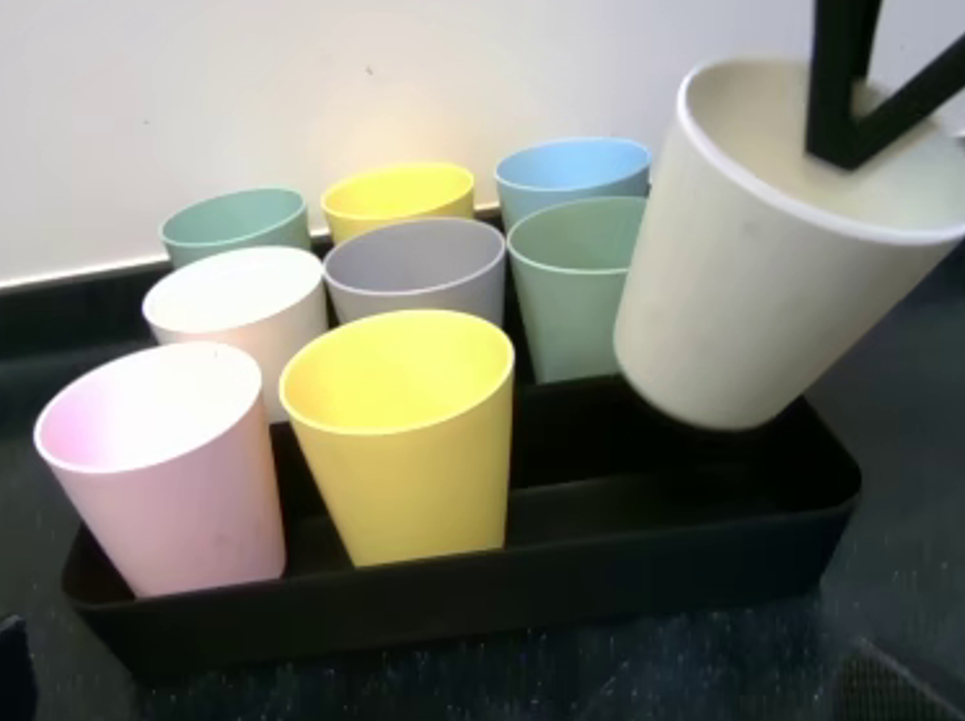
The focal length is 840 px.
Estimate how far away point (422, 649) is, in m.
0.289
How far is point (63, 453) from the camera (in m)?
0.291
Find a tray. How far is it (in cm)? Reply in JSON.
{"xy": [648, 546], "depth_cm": 26.0}
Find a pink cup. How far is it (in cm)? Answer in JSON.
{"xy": [130, 407], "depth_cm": 31.6}
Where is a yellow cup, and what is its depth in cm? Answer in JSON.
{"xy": [394, 388], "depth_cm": 31.9}
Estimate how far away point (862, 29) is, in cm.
19.7
